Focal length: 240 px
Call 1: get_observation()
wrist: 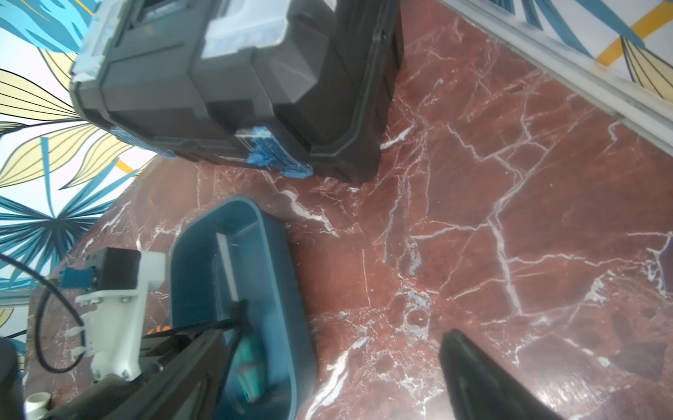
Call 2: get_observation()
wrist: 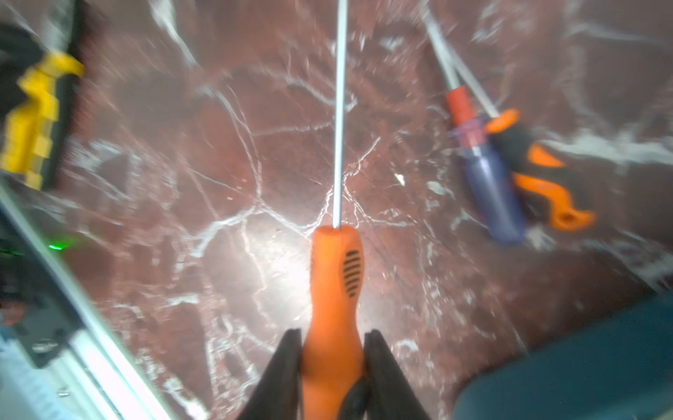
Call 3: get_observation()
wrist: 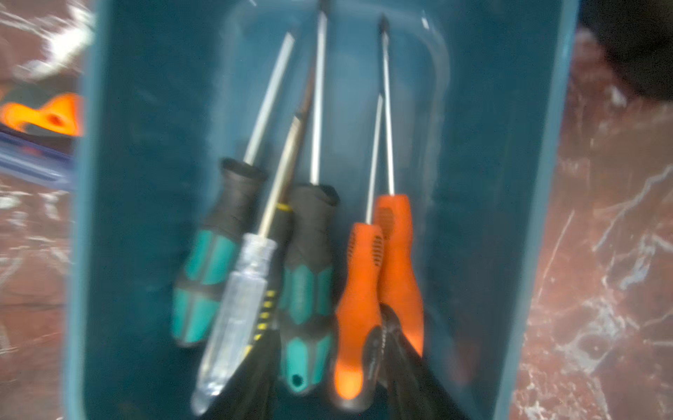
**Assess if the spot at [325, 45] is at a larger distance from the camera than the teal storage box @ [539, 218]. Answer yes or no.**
yes

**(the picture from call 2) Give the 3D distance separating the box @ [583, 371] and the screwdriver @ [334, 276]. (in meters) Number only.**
0.162

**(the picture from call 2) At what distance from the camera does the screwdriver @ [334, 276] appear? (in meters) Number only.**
0.080

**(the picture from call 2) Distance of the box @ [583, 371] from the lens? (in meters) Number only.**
0.131

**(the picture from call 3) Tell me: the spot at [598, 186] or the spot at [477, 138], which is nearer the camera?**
spot at [477, 138]

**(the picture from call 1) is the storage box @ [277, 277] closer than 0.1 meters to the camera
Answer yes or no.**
no

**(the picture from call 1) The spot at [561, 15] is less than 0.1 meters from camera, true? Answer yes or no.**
no

